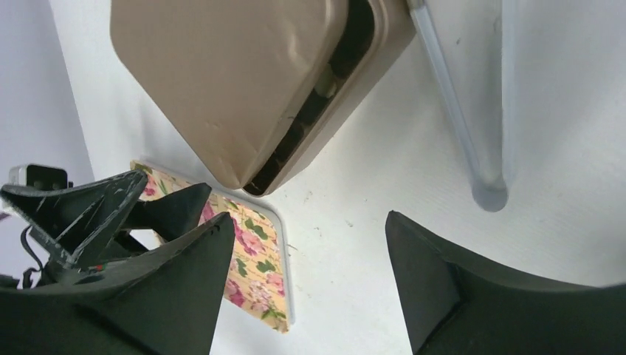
how far away is the spot at <39, 92> from the camera in this shot
Roughly is fine. Reply in plain English. Answer: Roughly 50 cm from the viewpoint.
From this vantage point, how far off is the spot at <333, 164>? Roughly is fine. Reply in plain English. Answer: Approximately 28 cm.
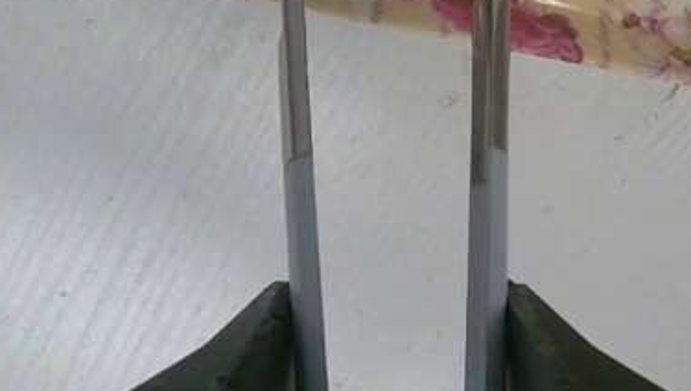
how far away is the spot at <592, 235> from the camera in this shot
Roughly is fine. Reply in plain English. Answer: Roughly 27 cm from the viewpoint.
From this vantage point, how far off is the spot at <100, 248>? Roughly is fine. Reply in plain English. Answer: Approximately 26 cm.
